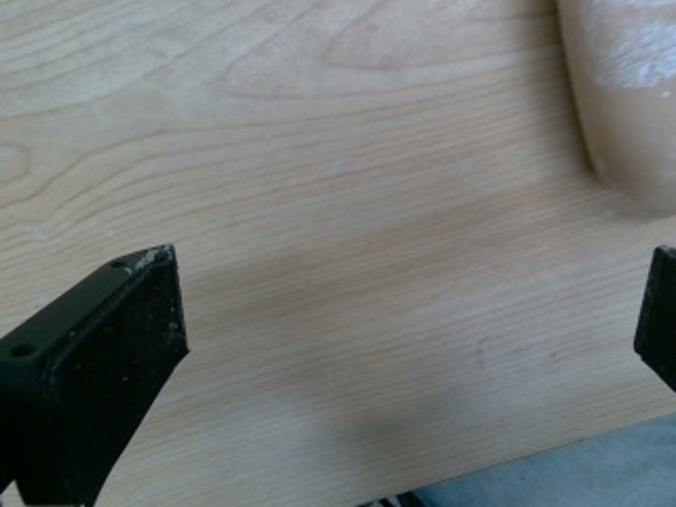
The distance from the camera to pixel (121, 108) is 122 mm.
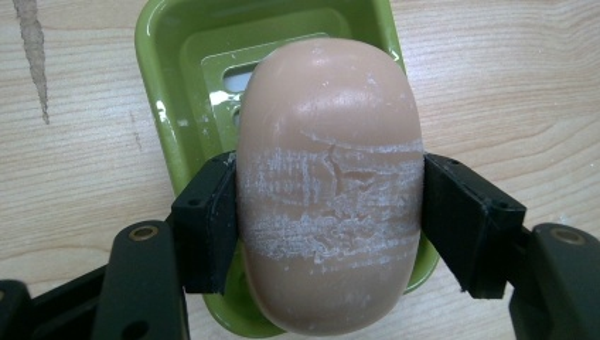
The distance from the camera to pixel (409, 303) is 155 mm.
